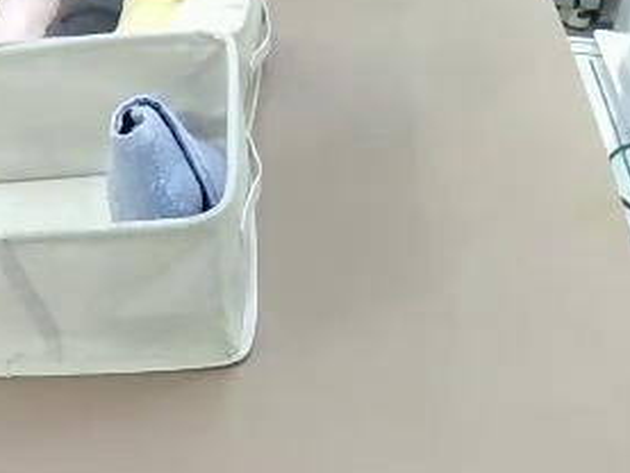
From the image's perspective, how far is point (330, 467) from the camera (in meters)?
0.52

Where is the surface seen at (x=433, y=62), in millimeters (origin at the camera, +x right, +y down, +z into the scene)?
(124, -179, 835)

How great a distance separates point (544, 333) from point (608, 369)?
0.181 feet

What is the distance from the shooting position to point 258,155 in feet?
2.39

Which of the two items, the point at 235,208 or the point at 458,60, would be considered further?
the point at 458,60

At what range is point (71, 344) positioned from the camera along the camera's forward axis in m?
0.54

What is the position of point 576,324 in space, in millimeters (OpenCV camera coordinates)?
(199, 63, 602)

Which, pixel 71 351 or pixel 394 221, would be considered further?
pixel 394 221

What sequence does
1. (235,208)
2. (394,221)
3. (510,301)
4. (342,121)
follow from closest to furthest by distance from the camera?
(235,208) < (510,301) < (394,221) < (342,121)

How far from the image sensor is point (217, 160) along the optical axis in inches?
21.53

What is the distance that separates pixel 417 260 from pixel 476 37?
0.34 m

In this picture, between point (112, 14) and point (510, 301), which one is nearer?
point (510, 301)

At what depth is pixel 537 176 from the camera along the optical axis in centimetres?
71.6

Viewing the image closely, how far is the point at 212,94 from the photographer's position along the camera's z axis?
661mm

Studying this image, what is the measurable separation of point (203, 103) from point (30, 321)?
240mm

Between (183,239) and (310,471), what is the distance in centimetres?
17.0

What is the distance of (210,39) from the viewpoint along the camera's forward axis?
2.033 ft

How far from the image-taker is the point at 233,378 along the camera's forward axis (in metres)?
0.56

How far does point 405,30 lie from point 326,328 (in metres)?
0.41

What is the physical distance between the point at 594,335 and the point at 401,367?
153 mm

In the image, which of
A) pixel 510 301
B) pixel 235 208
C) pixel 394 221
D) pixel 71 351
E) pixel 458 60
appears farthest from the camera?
pixel 458 60

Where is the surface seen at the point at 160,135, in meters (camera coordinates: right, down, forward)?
(-0.089, -0.060, 0.472)

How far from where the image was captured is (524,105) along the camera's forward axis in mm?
787
